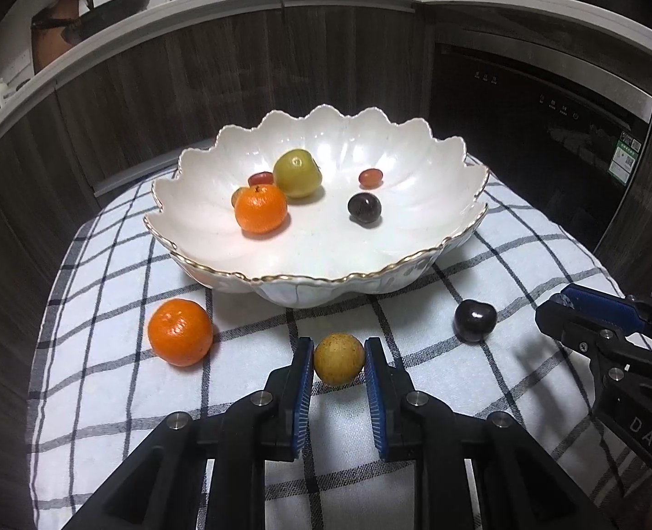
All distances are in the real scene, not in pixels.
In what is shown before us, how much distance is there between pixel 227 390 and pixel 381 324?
10.7 cm

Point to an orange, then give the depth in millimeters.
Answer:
(180, 332), 149 millimeters

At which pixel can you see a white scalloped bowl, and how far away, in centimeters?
[433,256], 13.4 centimeters

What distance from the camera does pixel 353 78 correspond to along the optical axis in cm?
62.2

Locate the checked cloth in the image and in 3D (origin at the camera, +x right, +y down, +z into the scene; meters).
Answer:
(113, 398), at (-0.152, 0.092, 0.140)

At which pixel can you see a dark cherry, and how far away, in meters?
(475, 320), 0.151 meters

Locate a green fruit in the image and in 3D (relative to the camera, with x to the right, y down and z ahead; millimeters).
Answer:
(297,174), at (-26, -83, 247)

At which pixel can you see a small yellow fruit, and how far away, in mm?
(338, 358), 106 mm

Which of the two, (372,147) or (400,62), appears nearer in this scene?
(372,147)

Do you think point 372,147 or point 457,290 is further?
point 372,147

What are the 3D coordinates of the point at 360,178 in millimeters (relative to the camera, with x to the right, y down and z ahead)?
(35, -88, 277)

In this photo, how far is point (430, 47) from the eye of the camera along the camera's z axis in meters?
0.566

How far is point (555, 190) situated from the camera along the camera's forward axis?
0.412 m

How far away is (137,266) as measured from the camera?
0.232 m

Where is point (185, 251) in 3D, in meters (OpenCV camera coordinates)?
(-0.093, -0.009, 0.170)

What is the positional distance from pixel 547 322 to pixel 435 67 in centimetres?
77.4

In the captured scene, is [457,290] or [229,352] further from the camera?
[457,290]

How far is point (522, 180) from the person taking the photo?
493 mm

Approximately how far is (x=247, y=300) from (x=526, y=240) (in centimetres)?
25.1

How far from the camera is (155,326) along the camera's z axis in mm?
149

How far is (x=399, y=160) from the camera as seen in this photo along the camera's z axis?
11.32 inches

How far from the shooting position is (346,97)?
25.89 inches

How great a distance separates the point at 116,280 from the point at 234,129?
0.690 feet
